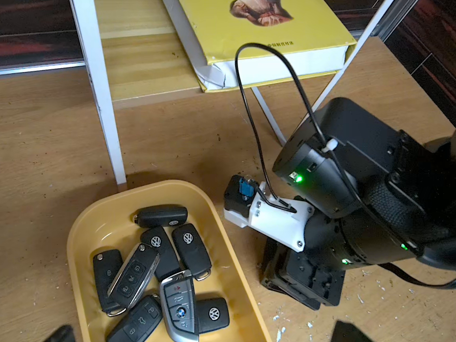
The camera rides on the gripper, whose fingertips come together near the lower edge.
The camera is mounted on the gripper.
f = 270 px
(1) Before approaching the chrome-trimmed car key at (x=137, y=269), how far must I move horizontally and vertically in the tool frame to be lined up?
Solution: 2.9 inches left / 5.1 inches down
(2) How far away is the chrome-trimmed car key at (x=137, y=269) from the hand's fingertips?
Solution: 8.9 inches
